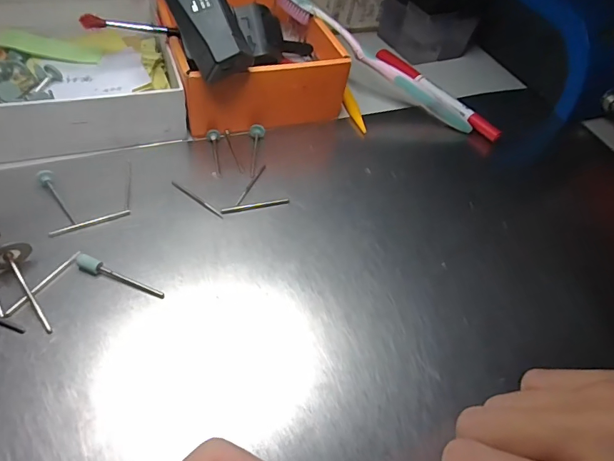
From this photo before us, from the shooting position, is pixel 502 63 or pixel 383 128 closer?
pixel 383 128

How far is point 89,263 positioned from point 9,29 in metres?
0.221

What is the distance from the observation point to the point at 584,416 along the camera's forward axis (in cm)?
13.3

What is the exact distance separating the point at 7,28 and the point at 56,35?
0.032 meters

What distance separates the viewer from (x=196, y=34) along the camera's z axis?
0.239 metres

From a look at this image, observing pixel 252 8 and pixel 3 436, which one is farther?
pixel 252 8

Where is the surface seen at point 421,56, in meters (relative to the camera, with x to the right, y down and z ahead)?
(0.112, -0.171, 0.415)

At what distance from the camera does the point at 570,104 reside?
1.225 feet

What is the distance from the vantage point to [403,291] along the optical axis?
0.402 meters

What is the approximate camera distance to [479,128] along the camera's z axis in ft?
1.136

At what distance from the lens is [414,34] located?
1.309 ft

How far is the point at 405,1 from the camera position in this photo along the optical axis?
39.6 cm

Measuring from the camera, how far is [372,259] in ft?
1.318

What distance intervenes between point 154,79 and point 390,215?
23.0cm

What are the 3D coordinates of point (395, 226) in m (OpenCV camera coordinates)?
(0.081, -0.004, 0.397)

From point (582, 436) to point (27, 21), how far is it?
408 mm

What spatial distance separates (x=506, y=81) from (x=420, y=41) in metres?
0.104

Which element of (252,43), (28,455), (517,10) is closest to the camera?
(28,455)

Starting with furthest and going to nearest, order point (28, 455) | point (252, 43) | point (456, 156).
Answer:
point (456, 156)
point (252, 43)
point (28, 455)

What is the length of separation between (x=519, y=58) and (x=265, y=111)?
273 mm

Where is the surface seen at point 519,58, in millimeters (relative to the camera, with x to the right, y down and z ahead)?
(206, -167, 415)

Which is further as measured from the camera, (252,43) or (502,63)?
(502,63)

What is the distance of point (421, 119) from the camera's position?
0.359 m
